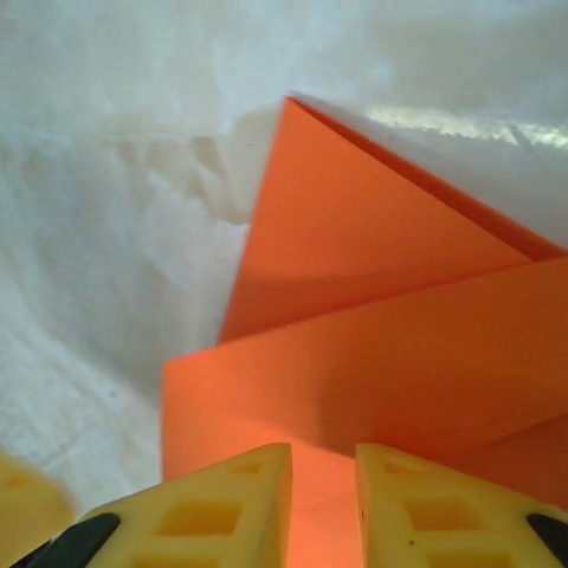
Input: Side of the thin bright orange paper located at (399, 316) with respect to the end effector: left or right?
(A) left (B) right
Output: (B)
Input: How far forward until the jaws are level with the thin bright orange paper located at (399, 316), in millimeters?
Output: 6 millimeters
